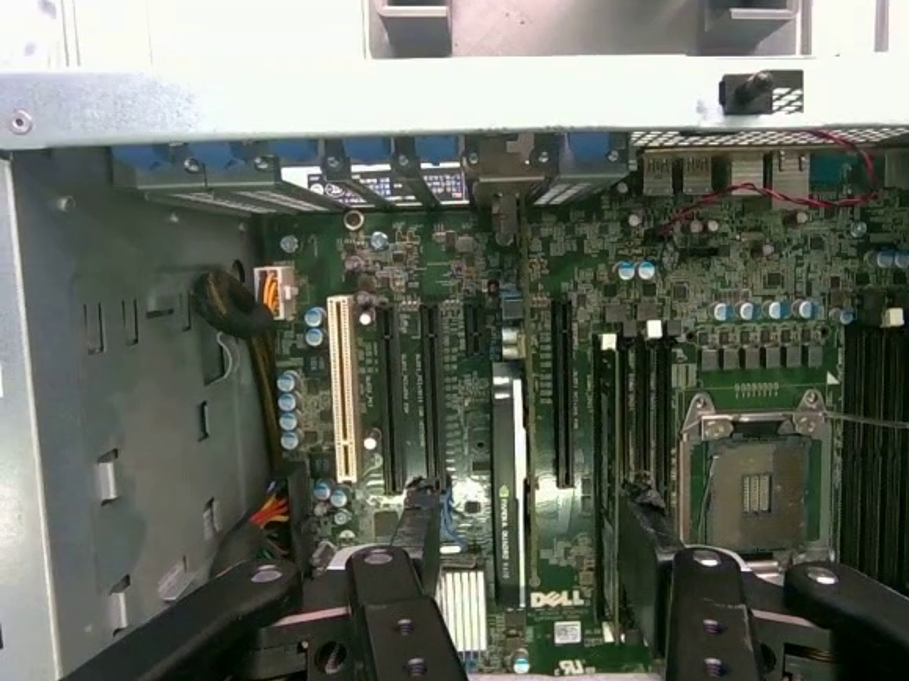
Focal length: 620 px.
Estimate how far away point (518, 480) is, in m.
0.229
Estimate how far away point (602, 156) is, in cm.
17.6
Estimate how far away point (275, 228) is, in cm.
28.6
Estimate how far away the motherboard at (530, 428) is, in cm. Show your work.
True span ≈ 26.9 cm
Edges: (305, 462), (857, 379)
Span in pixels = sqrt((857 - 305)^2 + (462 - 379)^2) = 558 px
Distance from the camera = focal length * true span / span in pixels = 620 * 26.9 / 558 = 29.9 cm
